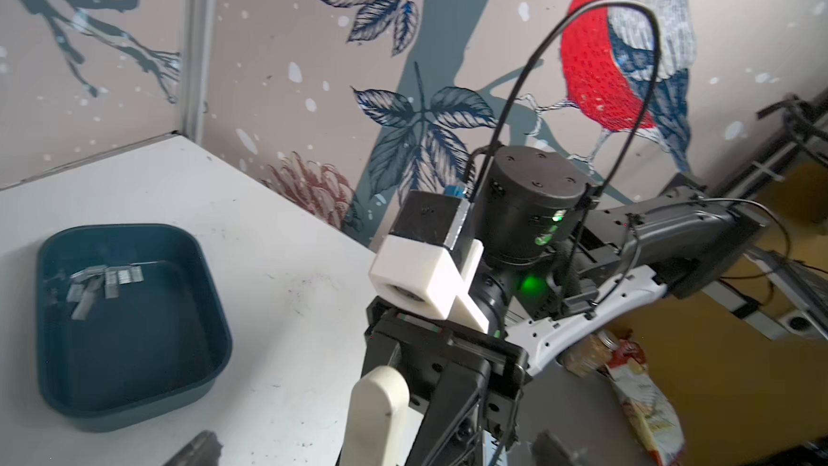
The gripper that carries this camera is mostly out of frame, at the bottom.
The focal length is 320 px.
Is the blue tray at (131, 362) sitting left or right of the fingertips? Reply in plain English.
The blue tray? left.
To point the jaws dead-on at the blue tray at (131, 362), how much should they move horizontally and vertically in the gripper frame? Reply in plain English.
Move 0.284 meters to the left and 0.182 meters down.
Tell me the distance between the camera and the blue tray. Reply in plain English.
I'd estimate 0.380 meters.
